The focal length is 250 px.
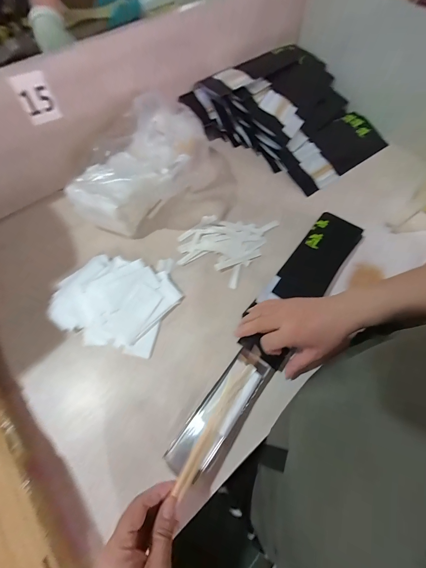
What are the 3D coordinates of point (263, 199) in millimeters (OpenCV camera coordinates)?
(112, -187, 554)

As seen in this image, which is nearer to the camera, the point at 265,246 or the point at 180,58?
the point at 265,246

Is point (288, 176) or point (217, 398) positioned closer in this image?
point (217, 398)

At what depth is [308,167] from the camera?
21.93 inches

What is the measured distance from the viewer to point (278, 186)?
55.0cm

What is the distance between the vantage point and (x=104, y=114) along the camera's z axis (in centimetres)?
52.3

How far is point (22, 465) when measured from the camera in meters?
0.31

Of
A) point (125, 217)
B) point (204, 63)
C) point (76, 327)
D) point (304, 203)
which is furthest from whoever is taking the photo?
point (204, 63)

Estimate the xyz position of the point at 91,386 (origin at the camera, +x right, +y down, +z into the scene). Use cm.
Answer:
(-18.3, 15.3, 37.4)

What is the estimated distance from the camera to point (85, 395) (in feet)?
1.21

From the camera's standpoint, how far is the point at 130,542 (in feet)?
0.74

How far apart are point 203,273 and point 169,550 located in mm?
355

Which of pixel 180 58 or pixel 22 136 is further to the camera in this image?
pixel 180 58

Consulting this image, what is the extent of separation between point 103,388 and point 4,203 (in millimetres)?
413

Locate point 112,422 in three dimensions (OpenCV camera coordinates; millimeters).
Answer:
(-143, 195, 353)

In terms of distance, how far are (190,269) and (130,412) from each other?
0.25 m

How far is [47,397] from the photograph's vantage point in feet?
1.21

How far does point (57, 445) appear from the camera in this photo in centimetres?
34.5

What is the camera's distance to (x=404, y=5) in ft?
1.45

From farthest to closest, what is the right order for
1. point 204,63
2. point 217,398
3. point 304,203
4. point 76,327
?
point 204,63
point 304,203
point 76,327
point 217,398

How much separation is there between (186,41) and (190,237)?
0.75 m

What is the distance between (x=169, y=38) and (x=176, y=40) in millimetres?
24

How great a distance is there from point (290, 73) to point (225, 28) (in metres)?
0.27
